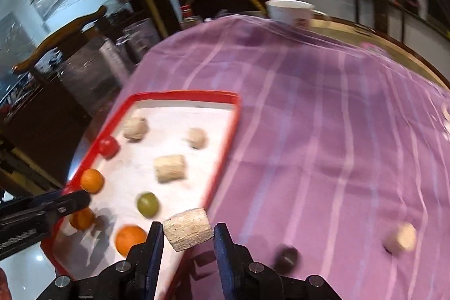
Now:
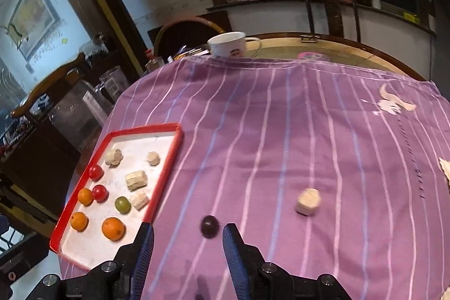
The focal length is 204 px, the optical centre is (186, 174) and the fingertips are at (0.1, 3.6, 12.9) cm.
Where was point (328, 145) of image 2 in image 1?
[413, 165]
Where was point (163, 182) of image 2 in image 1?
[217, 177]
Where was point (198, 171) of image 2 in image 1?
[267, 169]
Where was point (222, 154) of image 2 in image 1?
[300, 150]
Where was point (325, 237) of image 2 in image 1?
[405, 282]
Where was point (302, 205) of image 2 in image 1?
[398, 244]
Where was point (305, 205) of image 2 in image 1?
[401, 245]
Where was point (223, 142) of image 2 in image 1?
[301, 132]
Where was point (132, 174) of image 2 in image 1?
[166, 159]
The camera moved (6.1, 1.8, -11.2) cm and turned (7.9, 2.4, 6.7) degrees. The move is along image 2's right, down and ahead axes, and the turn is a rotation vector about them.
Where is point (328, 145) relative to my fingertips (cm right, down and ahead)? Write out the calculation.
Same point in image 1: (413, 165)
Lens distortion: too large to triangulate
Depth by eye ≈ 25.9 cm
Right of the camera ≈ 22.2 cm
Down from the camera ≈ -4.6 cm
Offset = (right, down, depth) − fingertips = (22.2, -4.6, 25.9) − (0.1, 3.6, 12.9) = (22.1, -8.2, 13.0) cm
Is that point where the fingertips would close? no
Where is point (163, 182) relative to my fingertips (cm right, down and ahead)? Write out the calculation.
Same point in image 1: (217, 177)
Lens distortion: small
Corrected for the turn = (217, 177) rotated by (-7.9, -2.4, -6.7) degrees = (210, 202)
Parallax in x = 210 − 163 = 47 px
Pixels from centre = 210 − 186 = 24 px
Depth = (focal length × move right − pixels from centre × move ahead) ÷ parallax = (204 × 6.1 − 24 × (-11.2)) ÷ 47 = (1244.4 − (-268.8)) ÷ 47 = 1513.2 ÷ 47 = 32.2 cm
Right of the camera = (x − centre x) × depth ÷ focal length = (163 − 186) × 32.2 ÷ 204 = -3.6 cm
Down from the camera = (y − centre y) × depth ÷ focal length = (182 − 174) × 32.2 ÷ 204 = 1.3 cm
Offset = (right, down, depth) − fingertips = (-3.6, 1.3, 32.2) − (0.1, 3.6, 12.9) = (-3.7, -2.3, 19.3) cm
Is that point where the fingertips would close? no
